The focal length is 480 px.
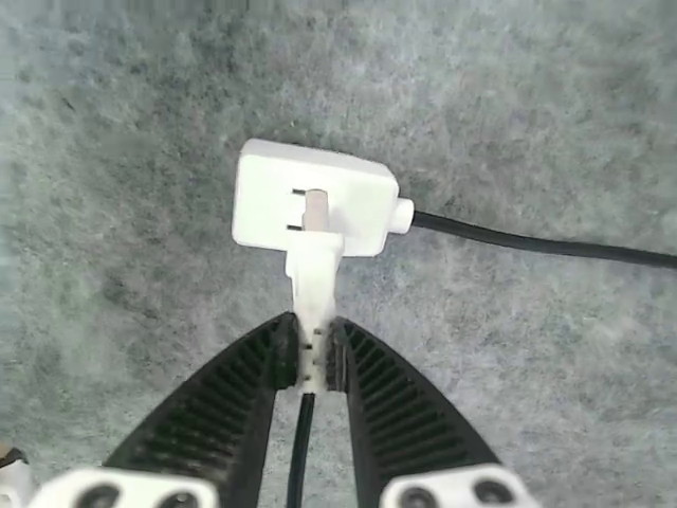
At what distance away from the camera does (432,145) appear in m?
0.16

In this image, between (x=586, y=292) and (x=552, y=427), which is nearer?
(x=586, y=292)

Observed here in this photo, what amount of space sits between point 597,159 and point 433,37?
68 millimetres

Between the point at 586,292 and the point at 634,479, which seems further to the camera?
the point at 634,479

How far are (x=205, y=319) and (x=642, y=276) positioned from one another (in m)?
0.17

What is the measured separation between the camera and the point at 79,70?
0.488 ft

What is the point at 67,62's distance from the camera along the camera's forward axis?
14.8 cm

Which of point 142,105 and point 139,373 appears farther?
point 139,373

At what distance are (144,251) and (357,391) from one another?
109 mm

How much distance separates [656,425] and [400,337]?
12.3cm

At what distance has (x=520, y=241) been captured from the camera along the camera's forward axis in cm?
17.1

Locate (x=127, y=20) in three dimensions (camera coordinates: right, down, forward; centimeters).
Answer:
(-6.6, -7.0, 14.3)

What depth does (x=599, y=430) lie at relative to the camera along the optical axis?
0.21 m

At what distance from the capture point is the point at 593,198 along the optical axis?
166mm

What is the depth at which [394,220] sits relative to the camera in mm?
157

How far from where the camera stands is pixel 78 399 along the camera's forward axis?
20.6 cm

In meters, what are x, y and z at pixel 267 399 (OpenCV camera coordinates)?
(-0.018, 0.032, 0.106)

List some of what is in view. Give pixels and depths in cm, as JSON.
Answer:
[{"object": "white plug", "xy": [314, 279], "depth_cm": 13.9}, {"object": "socket", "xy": [354, 202], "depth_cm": 14.6}]
